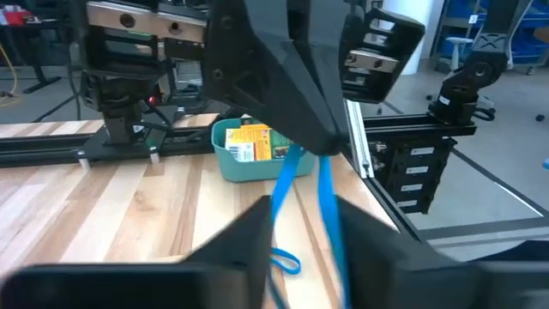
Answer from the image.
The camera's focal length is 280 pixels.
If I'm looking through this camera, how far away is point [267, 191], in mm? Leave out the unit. 384
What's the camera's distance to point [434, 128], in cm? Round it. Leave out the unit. 53
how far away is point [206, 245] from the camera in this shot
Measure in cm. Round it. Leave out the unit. 7
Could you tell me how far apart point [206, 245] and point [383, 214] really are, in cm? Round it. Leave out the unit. 32
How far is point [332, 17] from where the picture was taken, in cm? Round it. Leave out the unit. 13
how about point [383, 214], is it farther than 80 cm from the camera No.
